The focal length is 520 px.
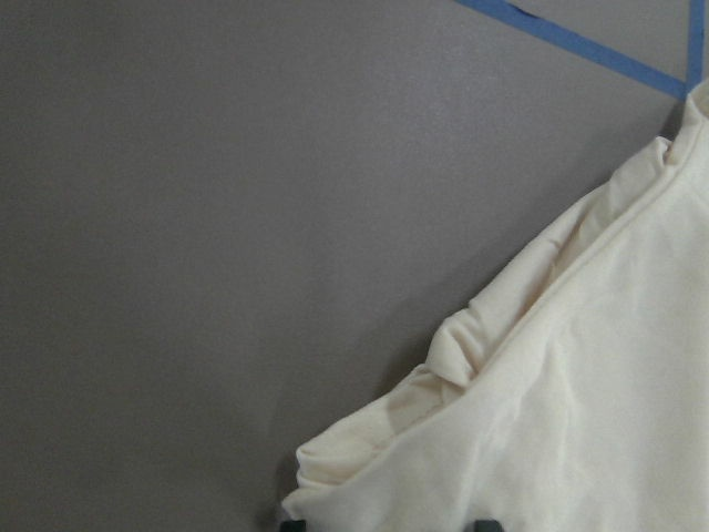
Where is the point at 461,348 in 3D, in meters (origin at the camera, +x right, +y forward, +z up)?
(0.036, 0.174, -0.027)

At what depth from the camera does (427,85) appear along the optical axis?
7.62 inches

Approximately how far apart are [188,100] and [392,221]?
8.0 centimetres

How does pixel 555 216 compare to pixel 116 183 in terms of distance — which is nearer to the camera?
pixel 116 183

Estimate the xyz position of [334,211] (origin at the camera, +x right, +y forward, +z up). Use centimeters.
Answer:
(-0.7, 17.7, 2.0)

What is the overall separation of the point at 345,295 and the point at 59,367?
0.09 metres

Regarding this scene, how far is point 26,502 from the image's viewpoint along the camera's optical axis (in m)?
0.14

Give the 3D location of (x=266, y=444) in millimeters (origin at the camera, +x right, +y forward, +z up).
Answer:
(-28, 163, -56)

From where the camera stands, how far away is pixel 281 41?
0.595 feet

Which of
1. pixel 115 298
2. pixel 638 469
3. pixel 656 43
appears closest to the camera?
pixel 115 298

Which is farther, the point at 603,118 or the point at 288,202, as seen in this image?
the point at 603,118

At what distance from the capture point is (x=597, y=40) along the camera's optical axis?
0.23m

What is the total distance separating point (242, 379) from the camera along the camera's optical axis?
0.538 ft

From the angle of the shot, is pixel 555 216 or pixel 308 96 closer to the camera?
pixel 308 96

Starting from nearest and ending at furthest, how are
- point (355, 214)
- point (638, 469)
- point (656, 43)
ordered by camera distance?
point (355, 214)
point (638, 469)
point (656, 43)

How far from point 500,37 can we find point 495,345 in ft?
0.41

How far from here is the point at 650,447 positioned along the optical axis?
20.5 centimetres

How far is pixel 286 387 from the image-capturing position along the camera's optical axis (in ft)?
0.55

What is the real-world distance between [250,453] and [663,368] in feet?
0.54

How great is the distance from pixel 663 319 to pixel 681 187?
2.16 inches

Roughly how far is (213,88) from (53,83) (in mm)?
48

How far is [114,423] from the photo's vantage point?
5.96 inches

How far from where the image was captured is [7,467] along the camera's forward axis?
0.14 meters
